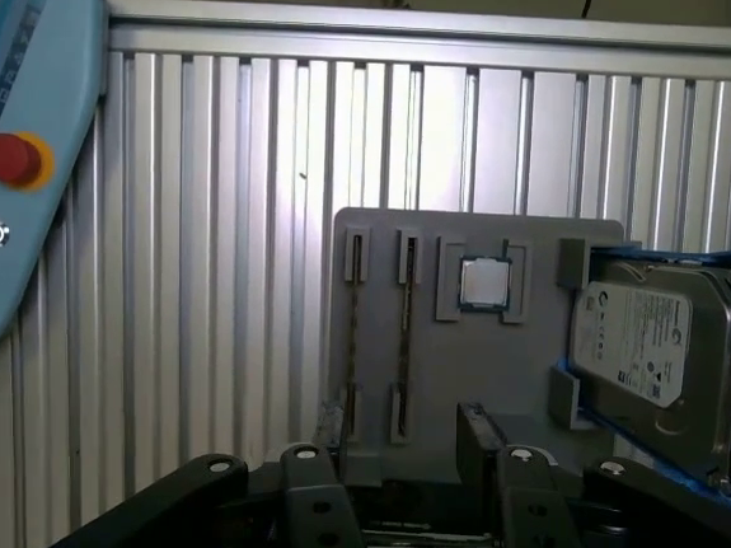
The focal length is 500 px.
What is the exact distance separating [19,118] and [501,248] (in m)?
0.324

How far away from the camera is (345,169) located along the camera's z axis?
355 mm

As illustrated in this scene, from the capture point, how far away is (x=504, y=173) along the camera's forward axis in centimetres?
35.8

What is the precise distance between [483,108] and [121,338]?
30.5 cm

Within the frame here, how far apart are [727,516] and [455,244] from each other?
0.865 feet

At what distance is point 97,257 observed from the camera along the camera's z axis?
0.354m

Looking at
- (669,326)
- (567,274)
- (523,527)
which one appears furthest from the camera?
(567,274)

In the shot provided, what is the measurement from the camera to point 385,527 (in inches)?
11.35

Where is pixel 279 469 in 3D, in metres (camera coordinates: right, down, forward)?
(-0.020, 0.044, 0.113)

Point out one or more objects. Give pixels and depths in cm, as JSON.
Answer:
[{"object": "small square silver chip", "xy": [483, 282], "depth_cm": 34.4}, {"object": "silver hard drive", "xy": [651, 350], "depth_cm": 26.4}, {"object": "teach pendant", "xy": [8, 158], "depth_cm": 29.7}, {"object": "grey tray", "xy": [530, 240], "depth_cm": 35.3}]

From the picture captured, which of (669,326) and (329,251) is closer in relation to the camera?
(669,326)

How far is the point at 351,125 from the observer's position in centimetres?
35.2

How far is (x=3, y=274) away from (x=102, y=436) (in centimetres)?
13.4

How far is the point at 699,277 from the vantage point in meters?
0.233

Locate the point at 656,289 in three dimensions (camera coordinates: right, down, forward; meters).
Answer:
(0.154, 0.008, 0.263)

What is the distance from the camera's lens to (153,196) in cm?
35.2

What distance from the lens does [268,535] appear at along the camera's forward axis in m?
0.106

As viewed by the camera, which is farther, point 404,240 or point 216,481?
point 404,240
